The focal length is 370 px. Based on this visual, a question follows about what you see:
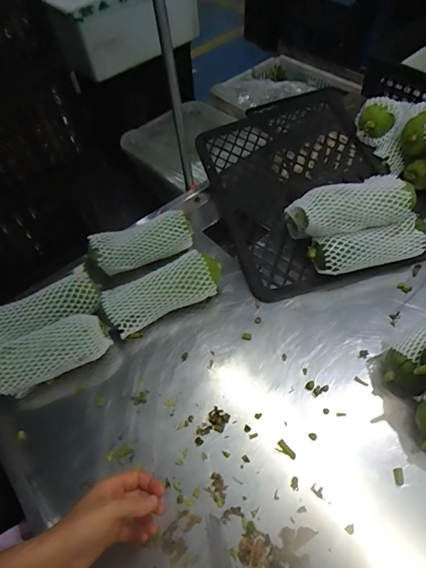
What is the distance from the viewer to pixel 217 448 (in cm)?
51.8

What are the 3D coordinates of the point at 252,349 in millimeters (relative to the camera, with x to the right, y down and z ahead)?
(65, 109, 606)

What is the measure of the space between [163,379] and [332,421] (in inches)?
10.31

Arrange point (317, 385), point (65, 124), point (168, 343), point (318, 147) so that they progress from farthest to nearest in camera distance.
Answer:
point (65, 124), point (318, 147), point (168, 343), point (317, 385)

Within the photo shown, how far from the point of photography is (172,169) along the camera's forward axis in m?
1.445

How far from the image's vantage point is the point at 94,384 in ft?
2.047

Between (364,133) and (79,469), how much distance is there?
0.812m

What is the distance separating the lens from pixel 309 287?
0.663 m

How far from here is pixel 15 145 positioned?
38.28 inches

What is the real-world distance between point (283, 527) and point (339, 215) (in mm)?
455

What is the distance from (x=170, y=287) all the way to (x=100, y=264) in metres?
0.133

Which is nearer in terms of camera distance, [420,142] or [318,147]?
[420,142]

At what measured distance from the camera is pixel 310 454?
50.4 cm

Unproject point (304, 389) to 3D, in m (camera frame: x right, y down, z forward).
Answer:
(0.139, 0.161, 0.560)

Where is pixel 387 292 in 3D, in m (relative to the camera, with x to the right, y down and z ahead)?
(0.305, 0.015, 0.649)

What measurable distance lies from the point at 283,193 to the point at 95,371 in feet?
1.700

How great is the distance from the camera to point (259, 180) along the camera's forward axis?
82.2cm

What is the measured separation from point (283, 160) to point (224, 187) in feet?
0.477

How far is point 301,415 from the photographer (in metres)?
0.539

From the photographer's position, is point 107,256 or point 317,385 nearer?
point 317,385

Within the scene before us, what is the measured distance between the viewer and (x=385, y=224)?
641 mm

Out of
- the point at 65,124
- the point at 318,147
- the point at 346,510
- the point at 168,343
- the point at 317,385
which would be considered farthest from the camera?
the point at 65,124

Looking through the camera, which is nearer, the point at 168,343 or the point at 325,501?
the point at 325,501
